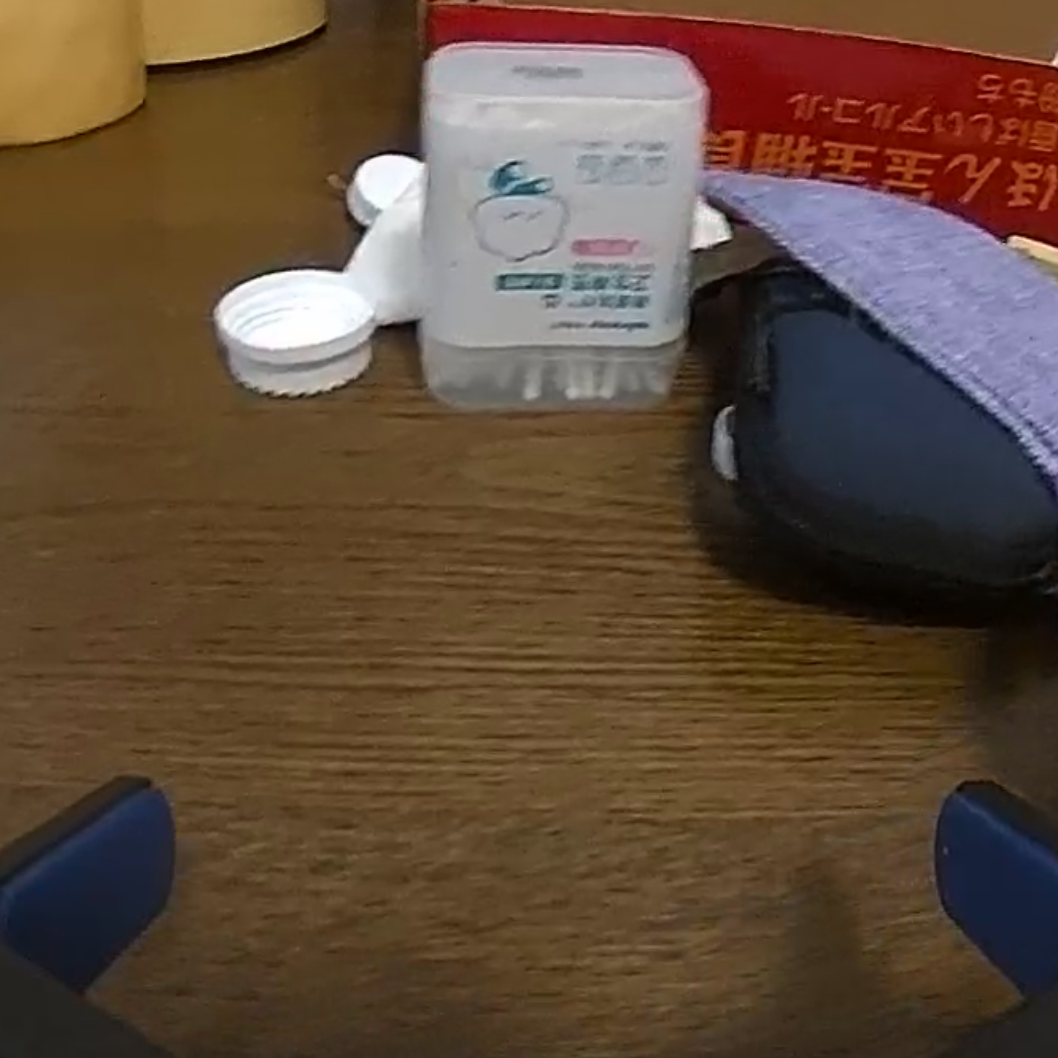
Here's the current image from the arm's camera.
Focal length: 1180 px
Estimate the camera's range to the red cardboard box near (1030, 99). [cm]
It's 35.2 cm away.

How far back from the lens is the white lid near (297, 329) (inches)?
The camera is 11.2 in from the white lid near (297, 329).

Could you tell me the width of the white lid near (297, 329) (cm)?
Around 3.8 cm across.

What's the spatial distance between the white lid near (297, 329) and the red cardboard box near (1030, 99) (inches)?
Close to 9.7 in.

